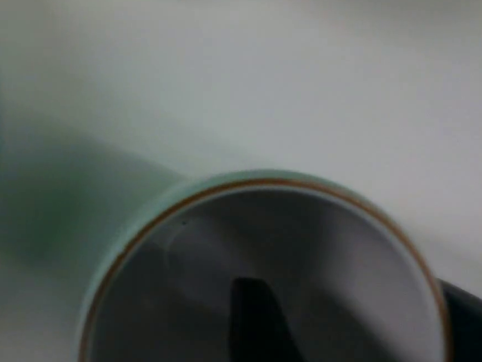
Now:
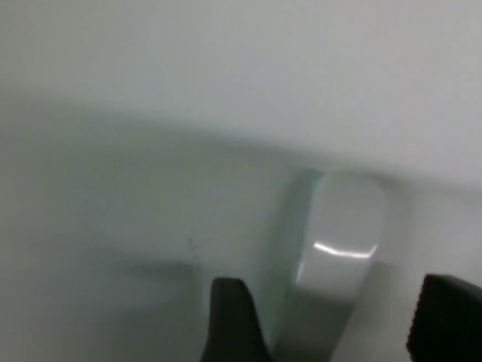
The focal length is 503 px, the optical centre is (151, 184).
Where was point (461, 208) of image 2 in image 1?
out of view
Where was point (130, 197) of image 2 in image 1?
out of view
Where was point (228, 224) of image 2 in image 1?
out of view
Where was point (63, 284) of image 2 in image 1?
out of view
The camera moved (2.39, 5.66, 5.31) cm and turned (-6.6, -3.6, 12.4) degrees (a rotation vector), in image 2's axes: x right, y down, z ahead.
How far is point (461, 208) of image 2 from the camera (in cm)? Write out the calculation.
Same point in image 1: out of view, so can't triangulate
Estimated depth ≈ 13.5 cm
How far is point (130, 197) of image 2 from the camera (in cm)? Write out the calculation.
Same point in image 1: out of view, so can't triangulate
Estimated depth ≈ 13.2 cm
